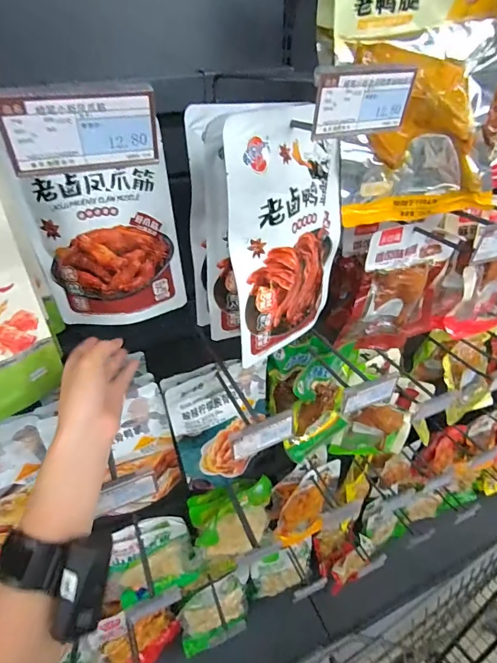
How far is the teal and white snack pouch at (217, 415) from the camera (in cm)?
62.6
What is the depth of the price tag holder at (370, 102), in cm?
27.5
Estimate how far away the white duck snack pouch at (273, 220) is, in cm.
42.0
